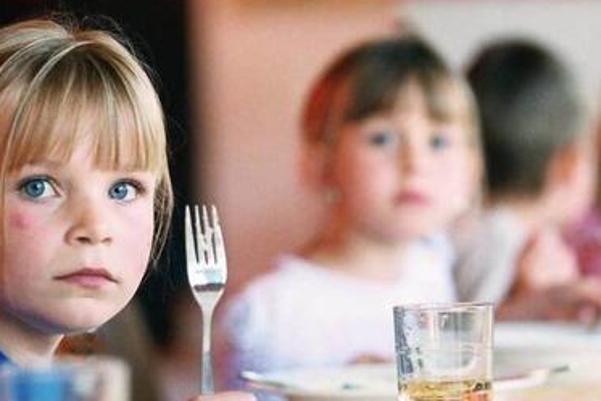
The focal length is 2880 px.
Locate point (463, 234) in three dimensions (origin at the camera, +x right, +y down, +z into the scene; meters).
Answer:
(0.35, 0.07, 6.13)

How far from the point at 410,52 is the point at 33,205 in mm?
2309

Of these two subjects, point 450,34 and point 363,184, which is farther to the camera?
point 450,34

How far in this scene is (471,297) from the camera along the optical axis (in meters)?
5.89

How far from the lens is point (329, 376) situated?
351 cm

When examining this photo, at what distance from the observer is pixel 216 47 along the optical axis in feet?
33.0

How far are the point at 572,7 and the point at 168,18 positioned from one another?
105 inches

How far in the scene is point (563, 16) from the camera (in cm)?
987

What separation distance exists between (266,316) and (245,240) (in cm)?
541

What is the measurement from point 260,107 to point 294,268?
5236 mm

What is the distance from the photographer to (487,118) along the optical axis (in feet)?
22.0

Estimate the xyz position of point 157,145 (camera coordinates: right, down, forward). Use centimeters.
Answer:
(-14, -5, 279)

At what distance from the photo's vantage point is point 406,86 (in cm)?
487

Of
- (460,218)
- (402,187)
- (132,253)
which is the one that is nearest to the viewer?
(132,253)

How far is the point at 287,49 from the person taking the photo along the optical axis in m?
10.0

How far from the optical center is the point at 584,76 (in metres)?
9.90

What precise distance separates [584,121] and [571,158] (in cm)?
15

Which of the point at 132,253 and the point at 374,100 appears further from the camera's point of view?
the point at 374,100

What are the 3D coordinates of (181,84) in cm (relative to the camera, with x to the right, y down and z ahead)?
(-50, -49, 1221)

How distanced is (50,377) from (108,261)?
1.01 meters

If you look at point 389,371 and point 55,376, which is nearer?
point 55,376

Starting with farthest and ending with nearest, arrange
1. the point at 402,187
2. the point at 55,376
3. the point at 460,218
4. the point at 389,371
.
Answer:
the point at 460,218
the point at 402,187
the point at 389,371
the point at 55,376

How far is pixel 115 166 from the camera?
2727 millimetres
